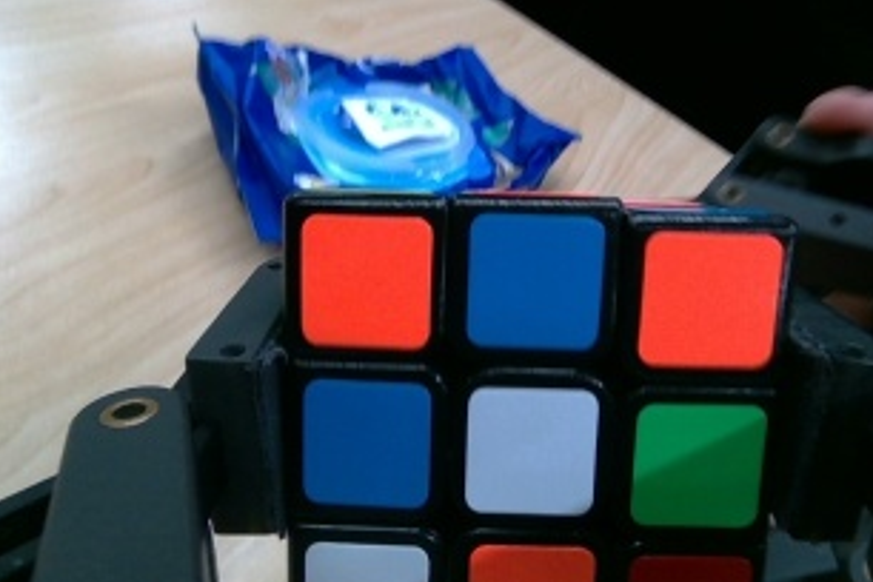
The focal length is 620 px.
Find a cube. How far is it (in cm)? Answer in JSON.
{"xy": [532, 397], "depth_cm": 7.5}
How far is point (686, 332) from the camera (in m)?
0.072
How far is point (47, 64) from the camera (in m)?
0.316
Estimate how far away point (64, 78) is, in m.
0.312
